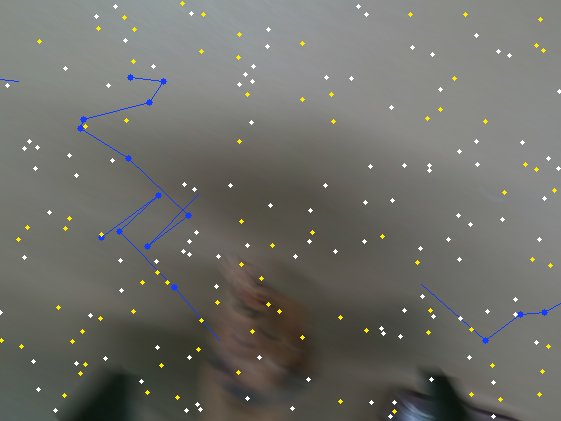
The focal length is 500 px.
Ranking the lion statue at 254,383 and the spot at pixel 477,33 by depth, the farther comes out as the spot at pixel 477,33.
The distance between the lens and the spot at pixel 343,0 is 19 centimeters.
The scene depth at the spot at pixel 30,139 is 20 centimeters.
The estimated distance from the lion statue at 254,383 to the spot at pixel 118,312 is 9 centimeters.
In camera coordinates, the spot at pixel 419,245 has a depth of 22 centimeters.
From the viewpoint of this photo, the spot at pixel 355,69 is 19 centimeters away.
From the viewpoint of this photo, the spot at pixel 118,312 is 22 centimeters away.
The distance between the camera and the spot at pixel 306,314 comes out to 22 centimeters.
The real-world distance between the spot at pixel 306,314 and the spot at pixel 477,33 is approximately 14 centimeters.
